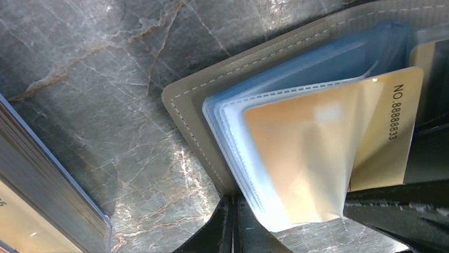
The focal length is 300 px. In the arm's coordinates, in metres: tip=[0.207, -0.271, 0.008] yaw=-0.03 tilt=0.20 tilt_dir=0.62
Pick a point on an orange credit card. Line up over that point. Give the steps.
Orange credit card: at (384, 129)
Where the gripper would land: (232, 196)
Error right in the image ~ 0.052 m
Error up in the image ~ 0.054 m
Image right, in the arm's axes = (cos(yaw), sin(yaw)) = (cos(-0.03), sin(-0.03)) = (1.000, -0.030)
Image up, in the arm's axes = (-sin(yaw), cos(yaw)) = (0.030, 1.000)
Move = error right * image right + error up * image up = 0.052 * (1.000, -0.030) + 0.054 * (0.030, 1.000) = (0.054, 0.052) m
Goal = tip + move = (0.207, -0.271) + (0.054, 0.052) = (0.261, -0.219) m
Distance to move = sqrt(0.054**2 + 0.052**2) = 0.075 m
Lined up already (within 0.02 m)? 0.075 >= 0.02, so no
